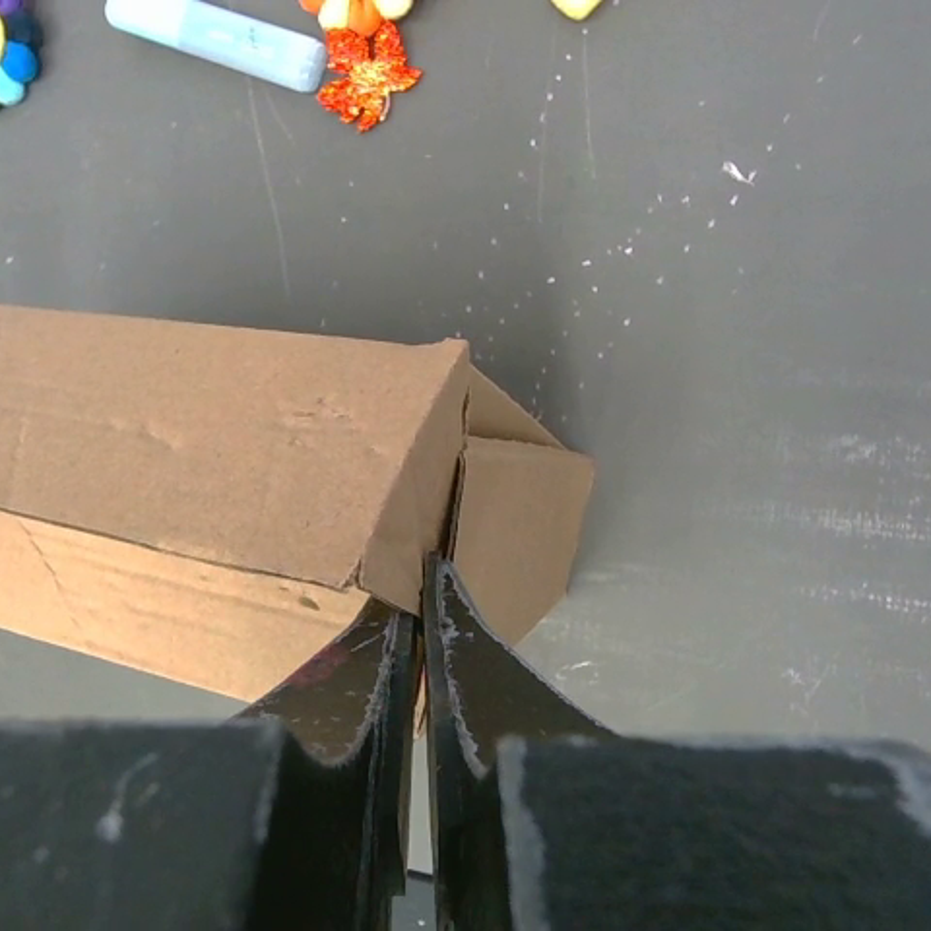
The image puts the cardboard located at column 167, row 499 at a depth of 14.9 cm.
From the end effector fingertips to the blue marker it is 29.4 cm.
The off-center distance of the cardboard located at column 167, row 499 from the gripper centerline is 5.0 cm to the left.
